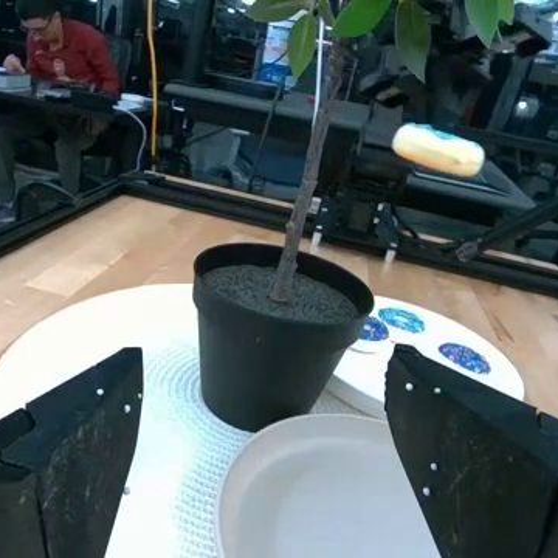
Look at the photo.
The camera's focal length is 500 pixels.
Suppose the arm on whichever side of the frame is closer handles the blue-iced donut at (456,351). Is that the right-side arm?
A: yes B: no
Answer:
A
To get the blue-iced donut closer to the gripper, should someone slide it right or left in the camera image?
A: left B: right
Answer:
A
